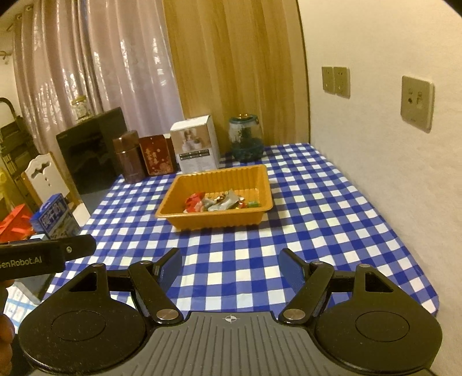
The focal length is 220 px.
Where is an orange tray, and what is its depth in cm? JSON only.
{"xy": [249, 182], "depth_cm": 63.4}
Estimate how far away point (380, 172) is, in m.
0.423
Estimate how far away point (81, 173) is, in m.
0.975
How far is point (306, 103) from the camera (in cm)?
78.8
